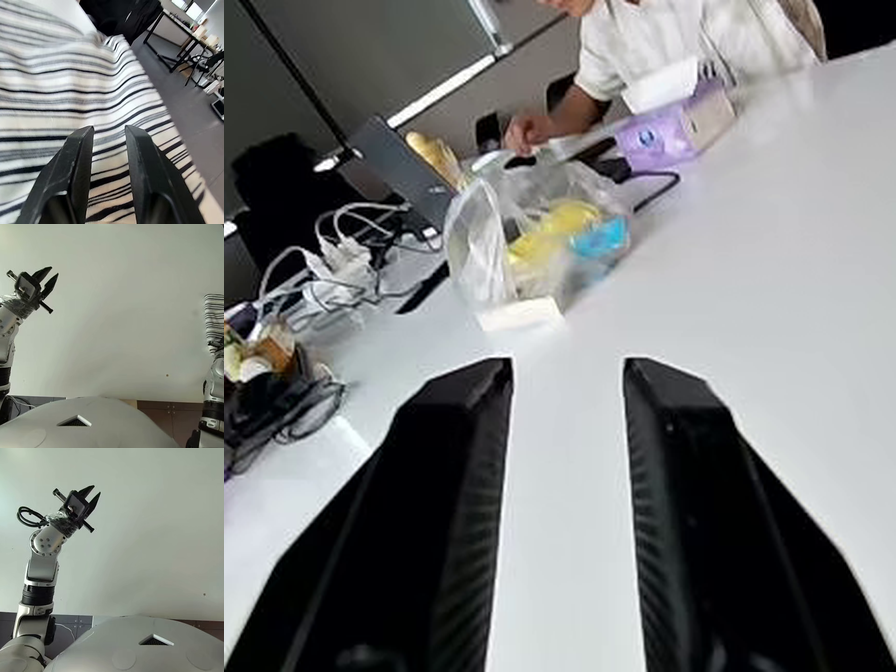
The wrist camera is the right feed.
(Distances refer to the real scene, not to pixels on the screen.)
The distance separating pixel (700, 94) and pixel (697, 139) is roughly 7 cm.
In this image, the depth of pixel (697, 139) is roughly 79 cm.
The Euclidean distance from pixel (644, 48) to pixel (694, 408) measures 109 cm.
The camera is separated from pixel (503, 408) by 10 cm.
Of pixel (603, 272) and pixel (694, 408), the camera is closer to pixel (694, 408).
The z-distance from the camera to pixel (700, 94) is 81 cm.
